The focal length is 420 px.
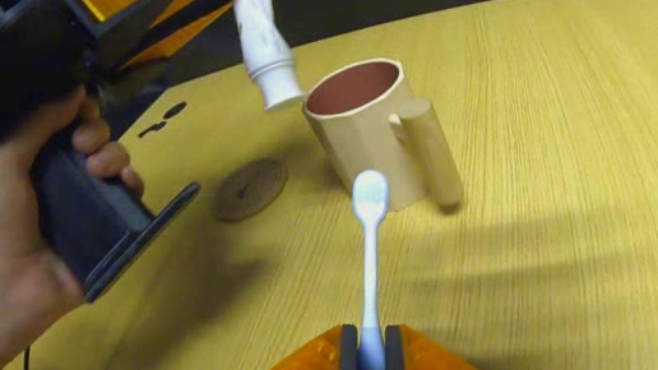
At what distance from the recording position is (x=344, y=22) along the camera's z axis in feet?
1.965

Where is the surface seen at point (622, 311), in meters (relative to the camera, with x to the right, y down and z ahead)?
(0.148, 0.079, 0.162)

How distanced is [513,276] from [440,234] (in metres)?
0.063

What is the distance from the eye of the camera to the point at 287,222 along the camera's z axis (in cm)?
34.3

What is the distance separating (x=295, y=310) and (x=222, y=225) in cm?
14.7

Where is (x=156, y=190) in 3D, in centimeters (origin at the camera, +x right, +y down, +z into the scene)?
(-22.6, 1.2, 50.3)

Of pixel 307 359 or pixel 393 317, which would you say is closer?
pixel 307 359

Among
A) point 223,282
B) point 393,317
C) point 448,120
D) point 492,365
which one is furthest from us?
point 448,120

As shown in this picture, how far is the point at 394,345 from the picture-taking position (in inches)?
4.98

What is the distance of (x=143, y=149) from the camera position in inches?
25.45

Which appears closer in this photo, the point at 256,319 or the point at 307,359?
the point at 307,359

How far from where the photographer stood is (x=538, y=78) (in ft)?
1.101

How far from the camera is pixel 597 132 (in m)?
0.257

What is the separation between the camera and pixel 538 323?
0.184 meters

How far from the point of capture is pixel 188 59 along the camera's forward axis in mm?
755

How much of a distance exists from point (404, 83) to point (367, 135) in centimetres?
4.7

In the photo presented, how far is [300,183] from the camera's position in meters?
0.378

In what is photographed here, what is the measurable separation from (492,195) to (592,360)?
0.477 feet

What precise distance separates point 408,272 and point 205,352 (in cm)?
16.0

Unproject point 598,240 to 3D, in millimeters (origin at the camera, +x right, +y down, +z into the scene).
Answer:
(155, 40, 200)

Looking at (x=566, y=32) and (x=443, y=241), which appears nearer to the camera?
(x=443, y=241)

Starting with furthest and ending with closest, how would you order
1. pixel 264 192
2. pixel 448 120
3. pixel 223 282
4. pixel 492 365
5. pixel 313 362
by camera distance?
pixel 264 192 → pixel 448 120 → pixel 223 282 → pixel 492 365 → pixel 313 362

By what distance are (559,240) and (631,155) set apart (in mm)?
95
